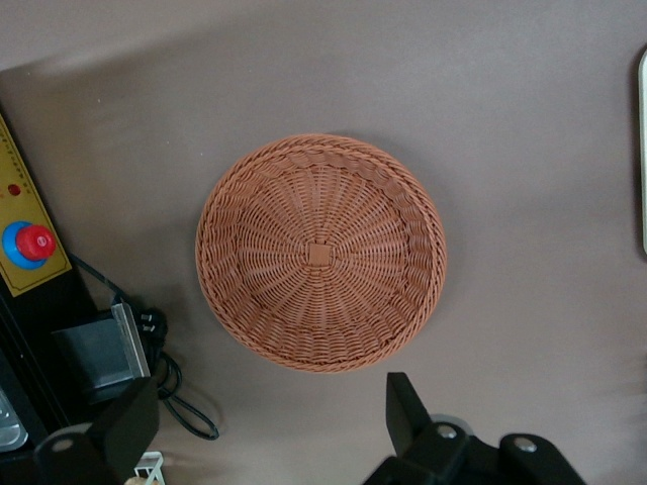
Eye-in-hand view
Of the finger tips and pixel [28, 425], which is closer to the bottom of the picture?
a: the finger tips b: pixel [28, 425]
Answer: b
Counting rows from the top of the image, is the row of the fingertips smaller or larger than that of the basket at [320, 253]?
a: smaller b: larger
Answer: b
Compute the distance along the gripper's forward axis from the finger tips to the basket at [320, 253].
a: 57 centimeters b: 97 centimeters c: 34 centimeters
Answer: c
